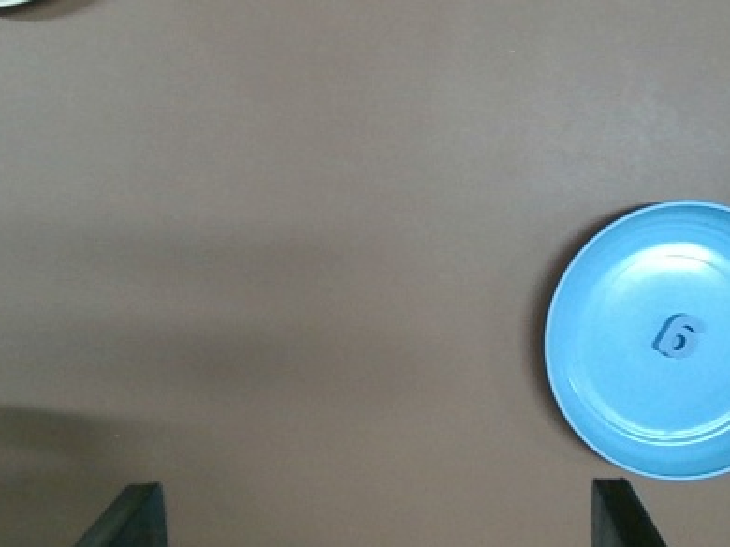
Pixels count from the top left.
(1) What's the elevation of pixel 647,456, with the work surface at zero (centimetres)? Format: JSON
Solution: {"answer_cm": 1.7}
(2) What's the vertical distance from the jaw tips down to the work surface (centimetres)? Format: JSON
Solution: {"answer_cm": 35.8}
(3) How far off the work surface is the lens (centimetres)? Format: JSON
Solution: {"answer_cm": 51.9}
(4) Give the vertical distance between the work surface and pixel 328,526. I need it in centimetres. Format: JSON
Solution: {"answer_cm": 0.0}
